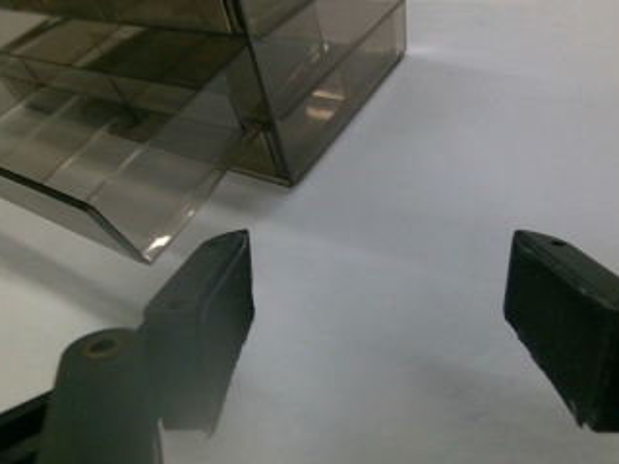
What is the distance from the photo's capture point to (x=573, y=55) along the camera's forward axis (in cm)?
22.4

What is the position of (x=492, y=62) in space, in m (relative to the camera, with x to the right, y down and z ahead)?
(0.106, -0.098, 0.236)

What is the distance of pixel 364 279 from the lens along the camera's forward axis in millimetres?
158

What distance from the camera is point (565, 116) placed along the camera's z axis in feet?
0.633

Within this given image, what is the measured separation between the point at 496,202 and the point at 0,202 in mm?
255

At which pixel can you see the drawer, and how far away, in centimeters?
(97,165), 24.5 centimeters

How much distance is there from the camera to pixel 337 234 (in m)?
0.175

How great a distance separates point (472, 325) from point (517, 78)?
0.154 meters

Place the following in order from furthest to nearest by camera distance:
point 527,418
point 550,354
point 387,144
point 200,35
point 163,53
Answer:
1. point 387,144
2. point 163,53
3. point 200,35
4. point 527,418
5. point 550,354

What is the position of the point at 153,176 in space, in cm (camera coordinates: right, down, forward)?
(-4.9, -1.7, 13.7)

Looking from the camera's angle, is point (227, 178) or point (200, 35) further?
point (227, 178)

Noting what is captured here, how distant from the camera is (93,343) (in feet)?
0.215

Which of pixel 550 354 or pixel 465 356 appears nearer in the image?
pixel 550 354

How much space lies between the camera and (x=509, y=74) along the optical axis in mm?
225

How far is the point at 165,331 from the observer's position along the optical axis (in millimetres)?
68

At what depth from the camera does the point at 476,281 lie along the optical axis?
0.148 m

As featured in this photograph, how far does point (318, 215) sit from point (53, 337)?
116 millimetres

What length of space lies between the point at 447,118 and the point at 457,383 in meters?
0.136
